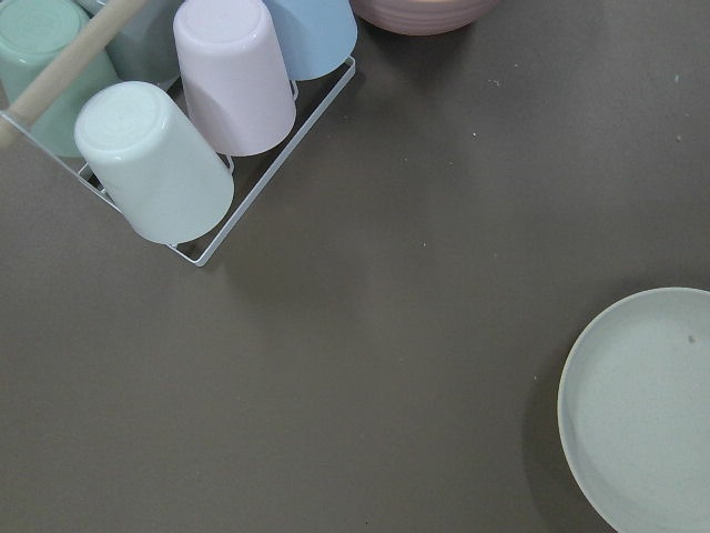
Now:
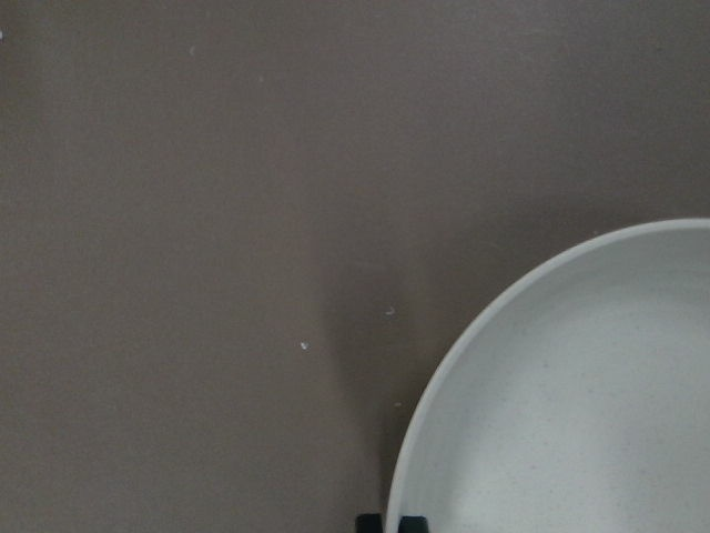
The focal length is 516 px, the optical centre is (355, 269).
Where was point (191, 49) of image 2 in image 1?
[494, 254]
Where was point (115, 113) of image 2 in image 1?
[464, 276]
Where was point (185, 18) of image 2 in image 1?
[493, 241]
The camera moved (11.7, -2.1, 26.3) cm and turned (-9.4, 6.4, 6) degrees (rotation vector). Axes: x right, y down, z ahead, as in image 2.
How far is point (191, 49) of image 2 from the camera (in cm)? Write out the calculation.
Match in image 1: (494, 254)
Lens distortion: small
Without the rotation = (494, 254) rotated by (9.4, -6.4, -6) degrees = (429, 158)
Shift in x = 429 - 191 = 238 px
Pixels from centre = 429 - 355 = 74 px
Depth = (focal length * move right - pixels from centre * move ahead) / shift = (516 * 11.7 - 74 * 26.3) / 238 = (6037.2 - 1946.2) / 238 = 4091 / 238 = 17.2 cm
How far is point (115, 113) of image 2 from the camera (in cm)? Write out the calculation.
Match in image 1: (464, 276)
Lens distortion: small
Without the rotation = (464, 276) rotated by (9.4, -6.4, -6) degrees = (402, 183)
Shift in x = 402 - 115 = 287 px
Pixels from centre = 402 - 355 = 47 px
Depth = (focal length * move right - pixels from centre * move ahead) / shift = (516 * 11.7 - 47 * 26.3) / 287 = (6037.2 - 1236.1) / 287 = 4801.1 / 287 = 16.7 cm
